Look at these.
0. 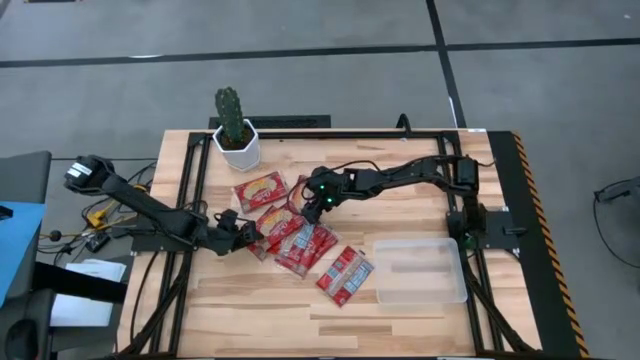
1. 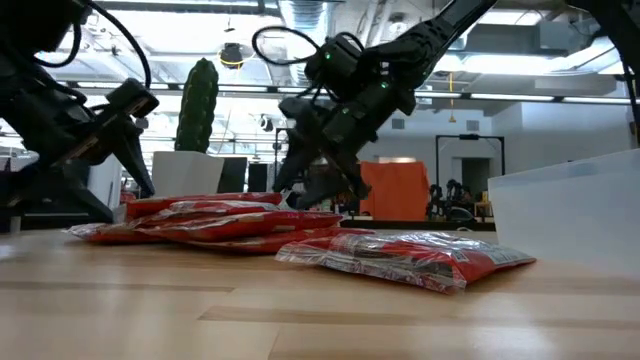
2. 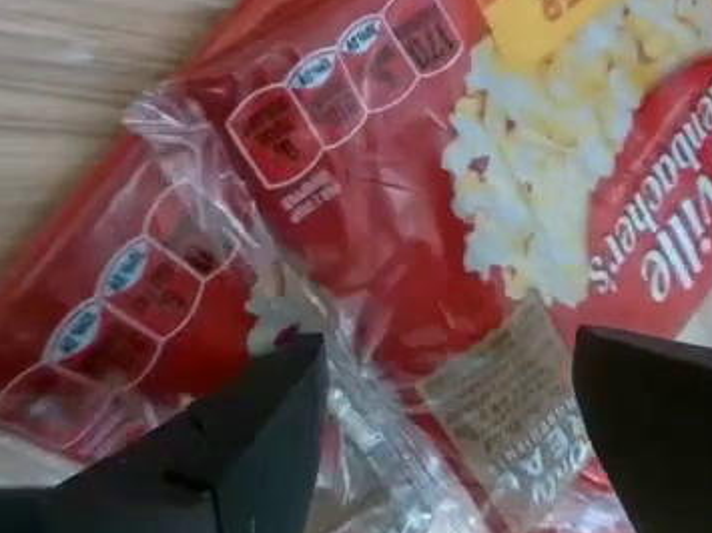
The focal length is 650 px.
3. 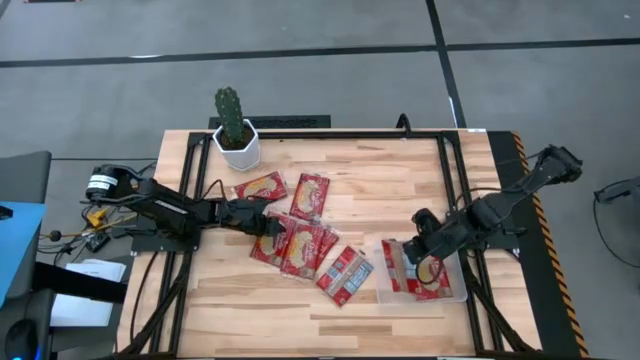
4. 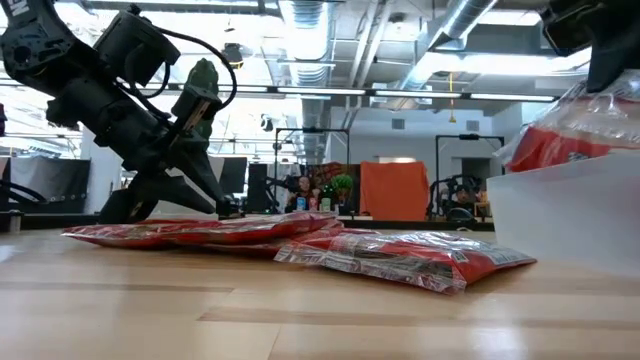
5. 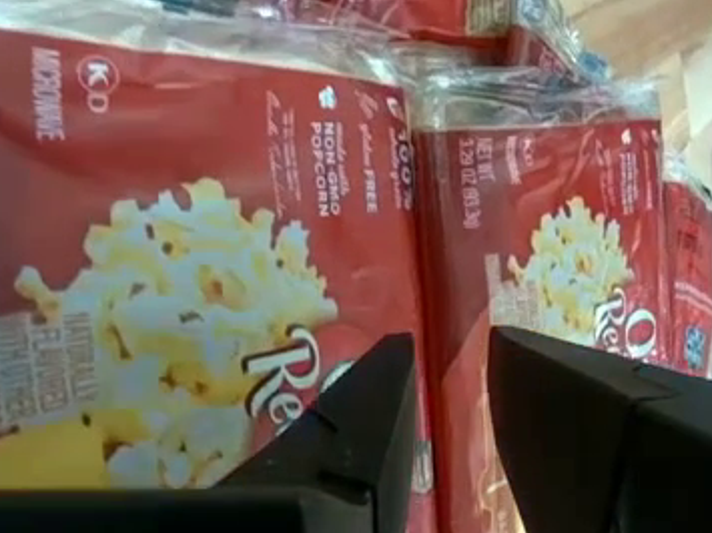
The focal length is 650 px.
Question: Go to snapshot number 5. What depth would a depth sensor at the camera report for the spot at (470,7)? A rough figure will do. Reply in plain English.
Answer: The range from the camera to the spot at (470,7) is 6 inches.

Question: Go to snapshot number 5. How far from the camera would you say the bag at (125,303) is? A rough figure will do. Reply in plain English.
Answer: From where the picture was taken, the bag at (125,303) is about 4 inches away.

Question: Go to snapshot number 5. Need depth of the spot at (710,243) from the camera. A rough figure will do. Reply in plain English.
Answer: The camera depth at the spot at (710,243) is 12 inches.

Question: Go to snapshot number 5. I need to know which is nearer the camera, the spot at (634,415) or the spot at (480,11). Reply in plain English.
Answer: Of the two, the spot at (634,415) and the spot at (480,11), the one nearest the camera is the spot at (634,415).

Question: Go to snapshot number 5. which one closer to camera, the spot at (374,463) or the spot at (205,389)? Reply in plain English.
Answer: Between the spot at (374,463) and the spot at (205,389), the one closer to the camera is the spot at (374,463).

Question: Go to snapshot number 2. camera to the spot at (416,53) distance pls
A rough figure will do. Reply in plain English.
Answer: Seen from the camera, the spot at (416,53) lies at a depth of 4 inches.

